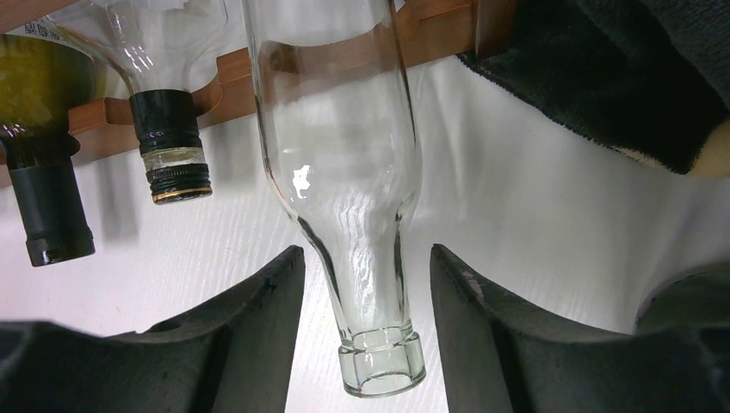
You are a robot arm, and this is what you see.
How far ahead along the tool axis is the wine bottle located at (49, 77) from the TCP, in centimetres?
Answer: Approx. 10.8 centimetres
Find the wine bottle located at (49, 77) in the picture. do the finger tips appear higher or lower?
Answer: Lower
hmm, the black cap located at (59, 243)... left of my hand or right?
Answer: Left
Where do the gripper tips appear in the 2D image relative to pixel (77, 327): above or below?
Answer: Above
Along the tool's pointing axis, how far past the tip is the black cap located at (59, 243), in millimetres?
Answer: Approx. 36 millimetres
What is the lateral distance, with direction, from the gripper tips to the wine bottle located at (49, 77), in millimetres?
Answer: Left: 177 millimetres
